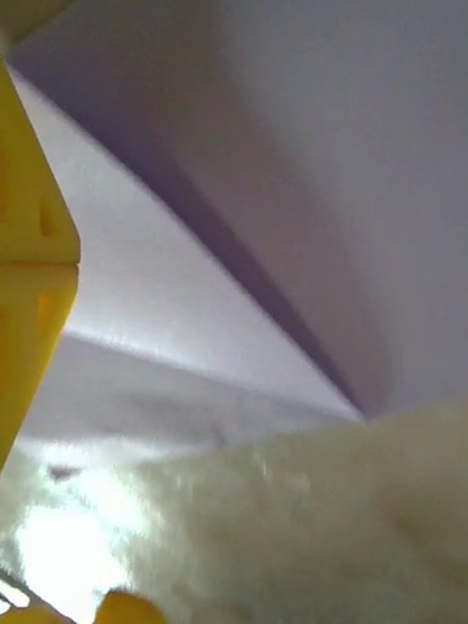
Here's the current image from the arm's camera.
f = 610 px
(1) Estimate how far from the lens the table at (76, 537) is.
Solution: It's roughly 0.216 m from the lens.
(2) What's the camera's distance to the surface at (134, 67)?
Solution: It's roughly 0.092 m from the lens.
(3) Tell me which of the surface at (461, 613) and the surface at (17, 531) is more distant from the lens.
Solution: Looks like the surface at (17, 531).
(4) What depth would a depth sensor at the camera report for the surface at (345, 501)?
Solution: Looks like 0.160 m.
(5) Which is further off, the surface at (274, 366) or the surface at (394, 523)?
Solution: The surface at (394, 523) is the farther one.
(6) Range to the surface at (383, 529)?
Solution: 0.166 m or so.
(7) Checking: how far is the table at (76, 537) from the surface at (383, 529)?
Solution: ~0.106 m
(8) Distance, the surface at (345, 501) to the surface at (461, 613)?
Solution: 0.064 m or so.
